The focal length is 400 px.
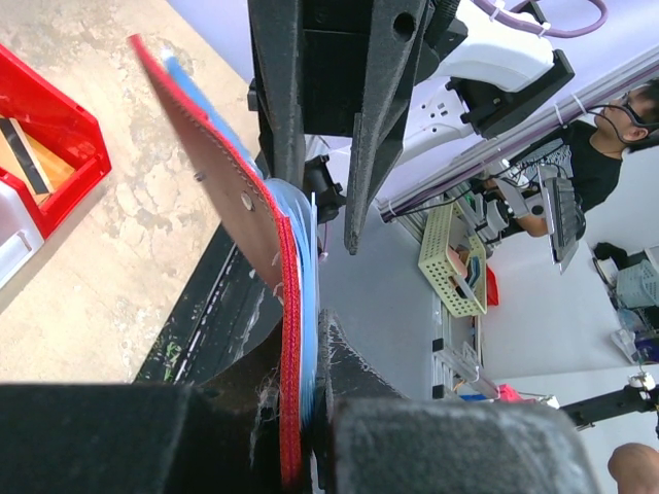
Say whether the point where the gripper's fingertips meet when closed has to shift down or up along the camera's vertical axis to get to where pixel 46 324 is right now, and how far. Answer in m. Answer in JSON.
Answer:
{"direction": "down", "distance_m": 0.045}

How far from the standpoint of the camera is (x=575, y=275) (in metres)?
2.967

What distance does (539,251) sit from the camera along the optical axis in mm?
3341

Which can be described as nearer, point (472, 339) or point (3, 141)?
point (3, 141)

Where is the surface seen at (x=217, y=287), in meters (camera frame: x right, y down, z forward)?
(-0.157, 0.050, 0.539)

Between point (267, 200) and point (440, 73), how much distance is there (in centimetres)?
31.3

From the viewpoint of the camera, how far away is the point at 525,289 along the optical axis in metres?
3.234

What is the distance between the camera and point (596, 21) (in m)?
0.645

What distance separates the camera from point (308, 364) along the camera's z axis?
0.263ft

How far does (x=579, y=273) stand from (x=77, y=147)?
3.293 metres

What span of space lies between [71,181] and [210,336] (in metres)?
0.230

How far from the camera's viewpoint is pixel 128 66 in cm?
57.0

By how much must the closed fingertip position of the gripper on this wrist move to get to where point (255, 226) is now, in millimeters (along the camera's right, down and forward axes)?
(-14, -31, -37)

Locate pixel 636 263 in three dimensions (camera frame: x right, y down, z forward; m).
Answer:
(2.193, 0.097, 2.871)

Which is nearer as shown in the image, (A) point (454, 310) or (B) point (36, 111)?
(B) point (36, 111)

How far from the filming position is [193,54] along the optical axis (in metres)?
0.688

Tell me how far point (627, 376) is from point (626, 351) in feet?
0.560

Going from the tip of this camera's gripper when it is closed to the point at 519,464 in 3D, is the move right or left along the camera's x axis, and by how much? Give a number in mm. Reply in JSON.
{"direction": "right", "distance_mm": 22}

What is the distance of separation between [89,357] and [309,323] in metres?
0.395

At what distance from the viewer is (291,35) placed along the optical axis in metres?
0.139

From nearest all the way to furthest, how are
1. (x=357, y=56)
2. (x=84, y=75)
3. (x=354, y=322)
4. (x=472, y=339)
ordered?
(x=357, y=56) < (x=84, y=75) < (x=354, y=322) < (x=472, y=339)

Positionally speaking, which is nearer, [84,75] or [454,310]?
[84,75]

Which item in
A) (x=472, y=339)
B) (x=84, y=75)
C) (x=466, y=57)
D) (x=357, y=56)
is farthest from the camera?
(x=472, y=339)

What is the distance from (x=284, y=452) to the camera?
2.75 inches

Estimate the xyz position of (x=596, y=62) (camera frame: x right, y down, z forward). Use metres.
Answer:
(0.457, -0.329, 0.690)

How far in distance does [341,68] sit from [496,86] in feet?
1.172

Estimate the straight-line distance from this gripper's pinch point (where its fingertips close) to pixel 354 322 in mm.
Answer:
584
